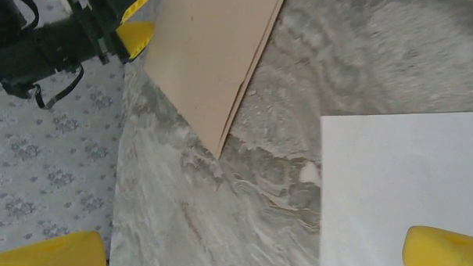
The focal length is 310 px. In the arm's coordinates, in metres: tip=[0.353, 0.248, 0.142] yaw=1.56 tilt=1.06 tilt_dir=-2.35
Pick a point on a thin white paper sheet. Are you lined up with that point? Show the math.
Thin white paper sheet: at (400, 172)
Where the gripper would land if lowered vertically: (429, 217)
Gap right in the image ≈ -0.012 m
Gap up in the image ≈ 0.025 m
Image right, in the arm's axes = (cos(yaw), sin(yaw)) = (cos(1.56), sin(1.56)) = (0.011, 1.000)
Image up, in the arm's axes = (-sin(yaw), cos(yaw)) = (-1.000, 0.011)
Move = gap right · image right + gap up · image up = -0.012 · (0.011, 1.000) + 0.025 · (-1.000, 0.011) = (-0.025, -0.012) m
Target = tip + move = (0.353, 0.248) + (-0.025, -0.012) = (0.328, 0.236) m
Distance to move = √((-0.025)² + (-0.012)²) = 0.028 m
Lined up (within 0.02 m)? 0.028 ≥ 0.02, so no
